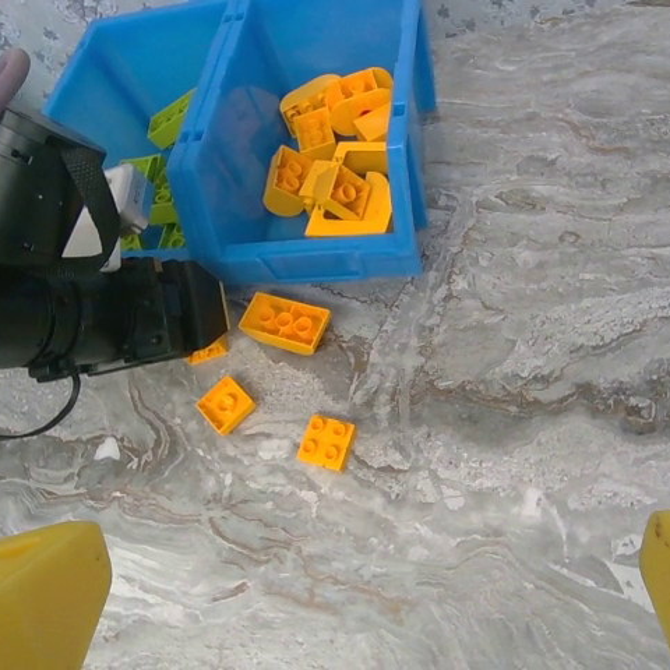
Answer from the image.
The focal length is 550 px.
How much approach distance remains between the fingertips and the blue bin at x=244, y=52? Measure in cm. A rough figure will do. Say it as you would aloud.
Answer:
Forty-two centimetres
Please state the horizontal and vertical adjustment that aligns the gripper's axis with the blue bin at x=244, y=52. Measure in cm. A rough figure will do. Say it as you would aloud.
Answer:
Ten centimetres left / nine centimetres up
